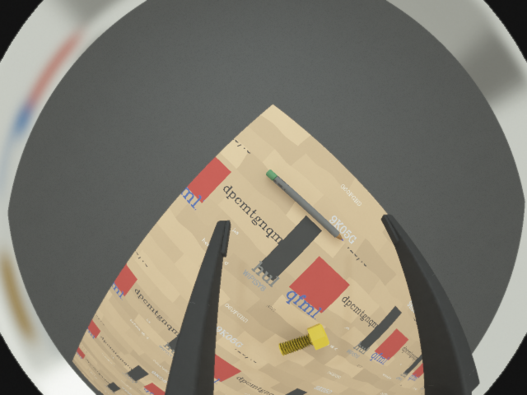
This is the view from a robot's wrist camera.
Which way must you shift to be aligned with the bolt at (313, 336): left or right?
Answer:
right
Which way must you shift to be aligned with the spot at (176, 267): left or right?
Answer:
left
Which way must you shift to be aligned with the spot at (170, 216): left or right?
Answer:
left
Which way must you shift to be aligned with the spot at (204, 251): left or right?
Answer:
left
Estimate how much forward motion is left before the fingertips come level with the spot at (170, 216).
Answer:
5.0 centimeters
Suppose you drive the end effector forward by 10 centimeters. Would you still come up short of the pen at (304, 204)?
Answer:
no
